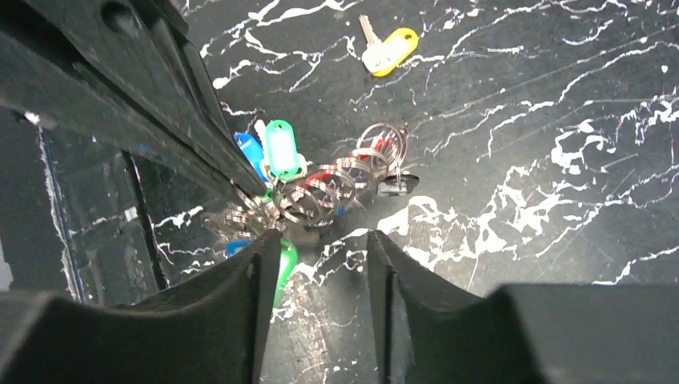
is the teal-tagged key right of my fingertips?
no
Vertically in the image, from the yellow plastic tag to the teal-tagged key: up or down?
down
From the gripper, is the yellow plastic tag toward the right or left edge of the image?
right
